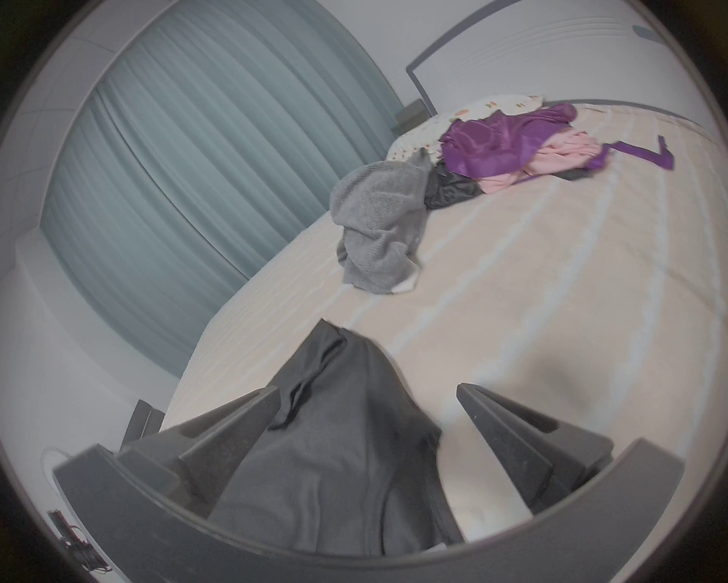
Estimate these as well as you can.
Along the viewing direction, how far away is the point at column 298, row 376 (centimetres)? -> 19.7 centimetres
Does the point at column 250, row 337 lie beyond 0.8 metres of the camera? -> Nope
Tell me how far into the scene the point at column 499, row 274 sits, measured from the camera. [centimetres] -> 16.0 centimetres
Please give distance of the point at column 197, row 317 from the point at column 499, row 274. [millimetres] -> 1988 millimetres
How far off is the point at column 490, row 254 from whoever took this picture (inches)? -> 7.2 inches
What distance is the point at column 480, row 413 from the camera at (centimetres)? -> 6.9 centimetres
